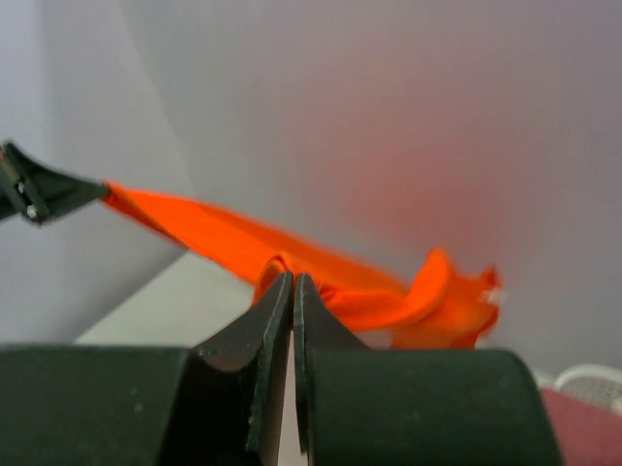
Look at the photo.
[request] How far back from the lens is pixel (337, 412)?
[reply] approximately 3.0cm
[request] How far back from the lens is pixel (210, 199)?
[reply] approximately 105.8cm
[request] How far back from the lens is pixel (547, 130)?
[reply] approximately 45.8cm
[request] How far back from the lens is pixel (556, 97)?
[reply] approximately 43.3cm
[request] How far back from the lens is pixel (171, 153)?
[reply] approximately 101.2cm
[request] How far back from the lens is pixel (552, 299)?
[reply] approximately 59.4cm
